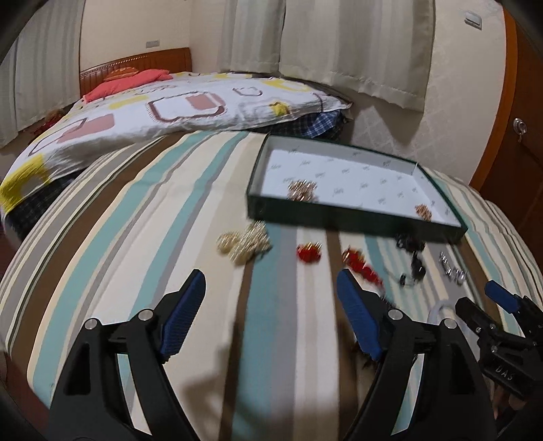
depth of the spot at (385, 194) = 12 inches
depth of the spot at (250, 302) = 7 inches
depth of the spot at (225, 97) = 27 inches
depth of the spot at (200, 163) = 13 inches
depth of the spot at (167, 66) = 69 inches
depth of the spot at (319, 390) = 4 inches
